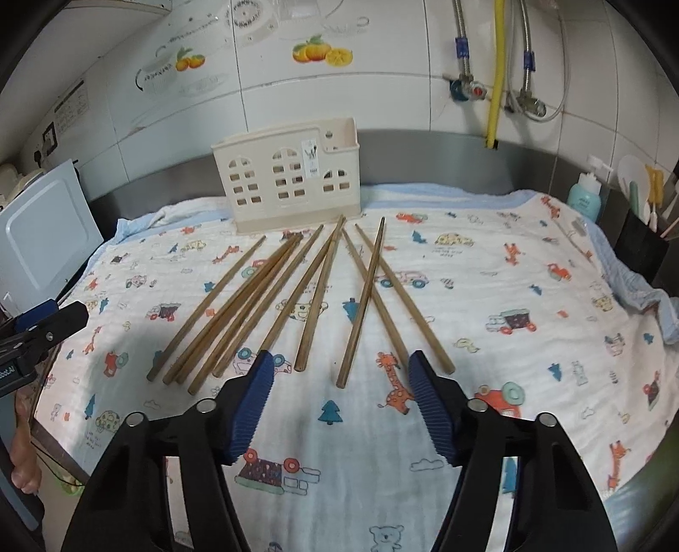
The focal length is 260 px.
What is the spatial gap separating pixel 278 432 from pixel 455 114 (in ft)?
1.744

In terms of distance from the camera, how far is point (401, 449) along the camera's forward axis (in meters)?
0.146

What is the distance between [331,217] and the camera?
365 mm

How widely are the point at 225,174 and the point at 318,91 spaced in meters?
0.220

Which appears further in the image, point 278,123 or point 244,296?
point 278,123

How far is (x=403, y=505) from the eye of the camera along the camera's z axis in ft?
0.377

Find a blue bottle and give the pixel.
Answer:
(588, 198)

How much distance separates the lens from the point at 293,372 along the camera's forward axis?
7.77 inches

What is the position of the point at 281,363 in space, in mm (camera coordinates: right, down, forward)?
(-46, 61, 205)

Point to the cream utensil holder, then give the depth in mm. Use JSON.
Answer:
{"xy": [293, 178], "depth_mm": 318}

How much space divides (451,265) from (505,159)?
1.047ft

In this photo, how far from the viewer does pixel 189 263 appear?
1.078 ft

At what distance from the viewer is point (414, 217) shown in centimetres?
36.8

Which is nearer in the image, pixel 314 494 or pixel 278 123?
pixel 314 494

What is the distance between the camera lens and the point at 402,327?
0.222m

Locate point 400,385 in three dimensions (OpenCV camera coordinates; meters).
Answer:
(0.046, 0.072, 0.182)

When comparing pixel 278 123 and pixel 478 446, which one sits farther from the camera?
pixel 278 123

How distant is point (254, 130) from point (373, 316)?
0.398 meters

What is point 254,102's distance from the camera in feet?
1.173
